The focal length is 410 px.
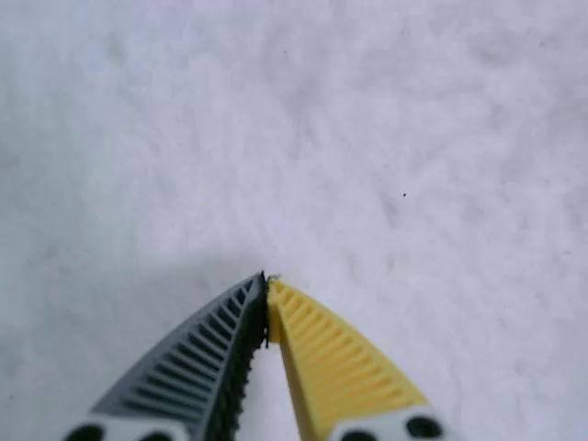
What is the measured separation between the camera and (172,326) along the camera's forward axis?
0.140 metres

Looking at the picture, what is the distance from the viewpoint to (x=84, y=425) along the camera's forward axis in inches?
2.95

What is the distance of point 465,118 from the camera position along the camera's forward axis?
0.146m

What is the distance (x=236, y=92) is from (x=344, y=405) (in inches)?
4.42

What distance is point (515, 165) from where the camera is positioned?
143mm

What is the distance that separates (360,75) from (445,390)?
11.1cm

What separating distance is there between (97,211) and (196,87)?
0.057 meters

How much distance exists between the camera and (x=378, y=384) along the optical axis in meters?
0.087

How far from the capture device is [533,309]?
13.7cm

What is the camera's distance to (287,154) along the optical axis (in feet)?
0.483

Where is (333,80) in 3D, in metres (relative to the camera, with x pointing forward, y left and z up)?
(0.150, -0.014, 0.051)

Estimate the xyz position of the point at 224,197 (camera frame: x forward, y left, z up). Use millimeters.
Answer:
(146, 25, 9)

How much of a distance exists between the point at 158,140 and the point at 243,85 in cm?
3.6

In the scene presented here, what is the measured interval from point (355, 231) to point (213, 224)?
0.162 ft

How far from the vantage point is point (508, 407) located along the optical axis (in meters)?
0.134

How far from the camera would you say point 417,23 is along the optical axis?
15.1 centimetres

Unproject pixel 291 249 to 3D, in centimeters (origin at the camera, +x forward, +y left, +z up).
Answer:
(14.3, 0.1, -1.0)

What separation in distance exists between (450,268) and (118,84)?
0.445 ft
